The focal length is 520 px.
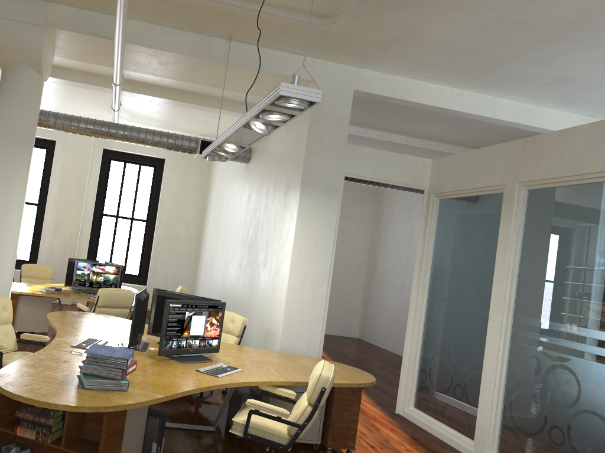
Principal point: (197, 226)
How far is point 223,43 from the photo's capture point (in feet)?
21.6

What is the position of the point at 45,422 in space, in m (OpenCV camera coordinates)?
(-1.00, 1.29, 3.45)

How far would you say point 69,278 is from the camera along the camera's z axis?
9.33m

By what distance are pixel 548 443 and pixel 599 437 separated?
1.74 feet

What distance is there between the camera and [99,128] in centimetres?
905

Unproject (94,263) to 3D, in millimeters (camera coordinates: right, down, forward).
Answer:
(-1798, 645, 9147)

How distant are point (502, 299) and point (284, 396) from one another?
252 cm

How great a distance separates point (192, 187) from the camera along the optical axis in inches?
531

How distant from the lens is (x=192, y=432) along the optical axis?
5.13 m

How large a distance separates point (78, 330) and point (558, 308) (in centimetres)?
470

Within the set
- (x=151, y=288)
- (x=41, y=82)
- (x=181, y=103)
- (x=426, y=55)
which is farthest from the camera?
(x=151, y=288)

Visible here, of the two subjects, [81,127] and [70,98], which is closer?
[81,127]

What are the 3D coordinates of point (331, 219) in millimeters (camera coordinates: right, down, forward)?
(1723, -88, 6772)

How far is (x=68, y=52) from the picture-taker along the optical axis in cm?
702

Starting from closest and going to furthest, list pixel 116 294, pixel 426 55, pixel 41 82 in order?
pixel 426 55, pixel 41 82, pixel 116 294

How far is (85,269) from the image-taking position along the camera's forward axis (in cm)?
911

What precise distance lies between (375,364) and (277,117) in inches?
312

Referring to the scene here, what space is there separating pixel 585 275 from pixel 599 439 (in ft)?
4.46

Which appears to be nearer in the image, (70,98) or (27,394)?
(27,394)

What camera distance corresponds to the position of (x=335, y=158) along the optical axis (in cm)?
680

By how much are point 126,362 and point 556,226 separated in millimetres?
4269

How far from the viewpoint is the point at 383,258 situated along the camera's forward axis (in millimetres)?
13459

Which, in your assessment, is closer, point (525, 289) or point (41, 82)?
point (525, 289)
